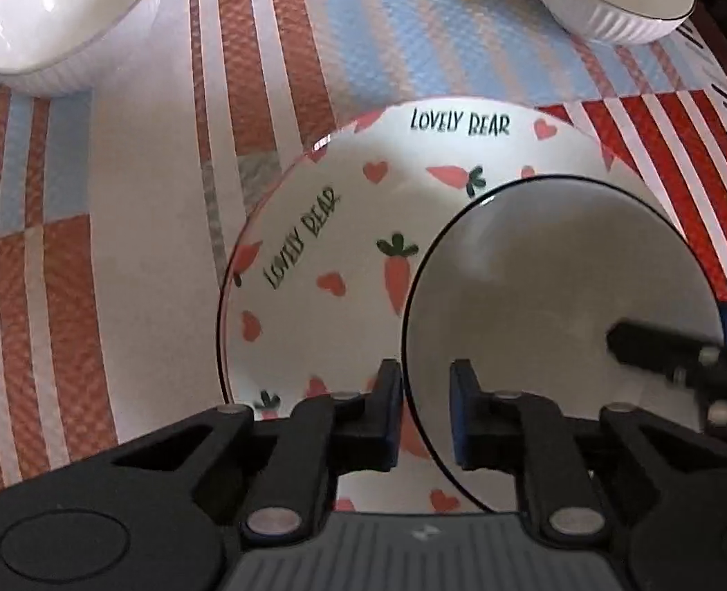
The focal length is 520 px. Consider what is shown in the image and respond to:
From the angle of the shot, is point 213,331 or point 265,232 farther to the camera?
point 213,331

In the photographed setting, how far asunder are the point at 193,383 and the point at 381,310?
87mm

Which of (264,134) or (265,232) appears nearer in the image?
(265,232)

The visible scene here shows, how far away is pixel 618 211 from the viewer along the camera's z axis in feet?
0.500

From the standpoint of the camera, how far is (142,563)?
0.176 ft

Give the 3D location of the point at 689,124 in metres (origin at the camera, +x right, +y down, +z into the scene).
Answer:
(0.205, -0.106, 0.266)

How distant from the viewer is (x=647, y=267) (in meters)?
0.154

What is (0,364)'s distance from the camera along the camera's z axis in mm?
205

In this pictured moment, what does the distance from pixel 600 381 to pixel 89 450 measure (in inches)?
8.22

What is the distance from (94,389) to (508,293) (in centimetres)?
17.9

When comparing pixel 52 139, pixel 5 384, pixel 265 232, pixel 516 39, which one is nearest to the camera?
pixel 265 232

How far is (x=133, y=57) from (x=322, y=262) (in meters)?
0.183

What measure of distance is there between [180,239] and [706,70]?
14.05 inches

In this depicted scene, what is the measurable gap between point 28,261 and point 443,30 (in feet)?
0.857

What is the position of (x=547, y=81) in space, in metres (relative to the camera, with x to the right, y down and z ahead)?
(0.104, -0.123, 0.265)

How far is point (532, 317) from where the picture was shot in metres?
0.162

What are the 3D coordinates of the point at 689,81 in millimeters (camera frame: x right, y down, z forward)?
(219, -144, 277)

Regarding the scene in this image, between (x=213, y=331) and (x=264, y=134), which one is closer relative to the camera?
(x=213, y=331)

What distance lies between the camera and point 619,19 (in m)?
0.225

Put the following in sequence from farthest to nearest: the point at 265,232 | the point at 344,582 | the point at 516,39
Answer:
1. the point at 516,39
2. the point at 265,232
3. the point at 344,582

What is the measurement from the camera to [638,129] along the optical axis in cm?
26.1

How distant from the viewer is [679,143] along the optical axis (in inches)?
10.30

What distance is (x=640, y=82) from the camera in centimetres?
27.2
